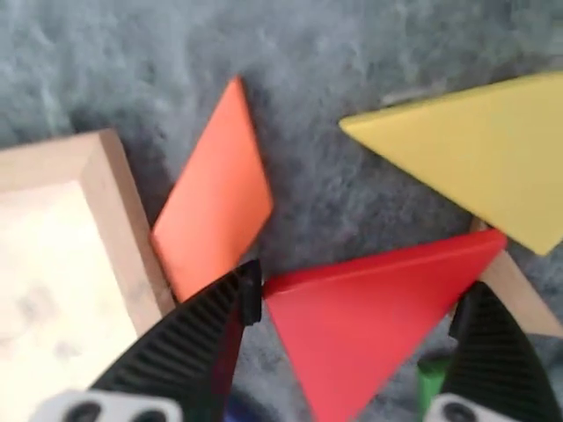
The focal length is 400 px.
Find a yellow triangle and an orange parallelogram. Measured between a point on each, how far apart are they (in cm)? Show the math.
Yellow triangle: at (475, 149), depth ≈ 9.9 cm
Orange parallelogram: at (215, 212), depth ≈ 10.6 cm
Gap in the image plane ≈ 6.7 cm
Depth gap = 10.6 - 9.9 = 0.7 cm
Total distance = √(gap in the image plane² + depth gap²) = √(6.7² + 0.7²) = 6.7 cm
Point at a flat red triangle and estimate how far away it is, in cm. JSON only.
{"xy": [378, 308], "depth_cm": 11.2}
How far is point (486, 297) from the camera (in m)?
0.103
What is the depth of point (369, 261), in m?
0.110
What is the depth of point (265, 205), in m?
0.105
